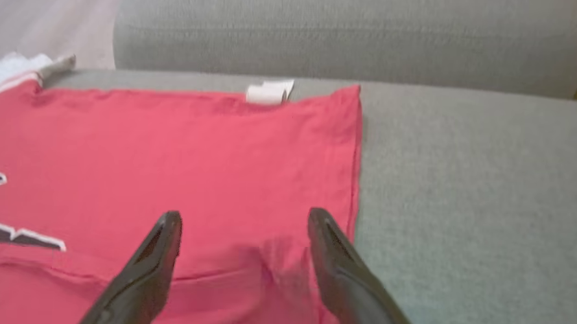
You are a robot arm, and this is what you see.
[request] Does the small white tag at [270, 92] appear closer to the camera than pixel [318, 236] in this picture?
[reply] No
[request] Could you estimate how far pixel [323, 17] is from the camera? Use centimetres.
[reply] ~35.5 centimetres
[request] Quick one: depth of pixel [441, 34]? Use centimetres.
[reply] ~34.6 centimetres
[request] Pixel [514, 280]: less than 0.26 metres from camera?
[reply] Yes
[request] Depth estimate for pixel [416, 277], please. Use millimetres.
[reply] ~155 millimetres
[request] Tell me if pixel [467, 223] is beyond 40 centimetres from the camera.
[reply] No
